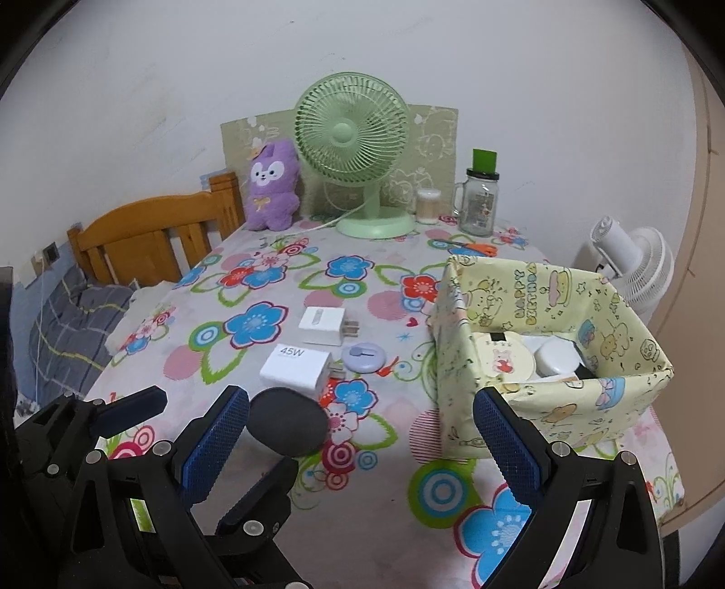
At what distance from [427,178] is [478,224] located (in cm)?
18.8

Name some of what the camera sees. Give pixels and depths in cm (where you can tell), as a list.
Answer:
- green desk fan [354, 150]: 40.8 cm
- white fan [635, 267]
- small cup [428, 206]: 58.8 cm
- yellow paper-wrapped box [589, 390]: 11.9 cm
- glass jar mug [480, 204]
- small lilac round disc [363, 357]: 27.5 cm

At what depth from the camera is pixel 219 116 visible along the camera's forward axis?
0.535 metres

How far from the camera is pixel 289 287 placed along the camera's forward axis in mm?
404

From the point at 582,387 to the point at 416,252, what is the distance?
39.3 cm

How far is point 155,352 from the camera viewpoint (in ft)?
0.962

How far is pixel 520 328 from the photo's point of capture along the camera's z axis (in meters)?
0.272

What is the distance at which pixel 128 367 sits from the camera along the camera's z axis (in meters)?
0.269

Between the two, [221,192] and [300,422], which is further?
[221,192]

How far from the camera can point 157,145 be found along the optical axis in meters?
0.564

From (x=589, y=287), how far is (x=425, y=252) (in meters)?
0.299

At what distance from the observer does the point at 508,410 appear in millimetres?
87

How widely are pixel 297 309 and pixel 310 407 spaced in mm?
169

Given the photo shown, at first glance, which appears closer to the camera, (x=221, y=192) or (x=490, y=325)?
(x=490, y=325)

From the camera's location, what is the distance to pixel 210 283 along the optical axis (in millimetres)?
427

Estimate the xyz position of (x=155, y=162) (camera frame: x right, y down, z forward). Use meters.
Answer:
(-0.629, -0.453, 0.596)

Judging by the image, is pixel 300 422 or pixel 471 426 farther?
pixel 300 422

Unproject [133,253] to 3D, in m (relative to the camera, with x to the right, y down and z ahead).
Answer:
(-0.817, -0.203, 0.745)
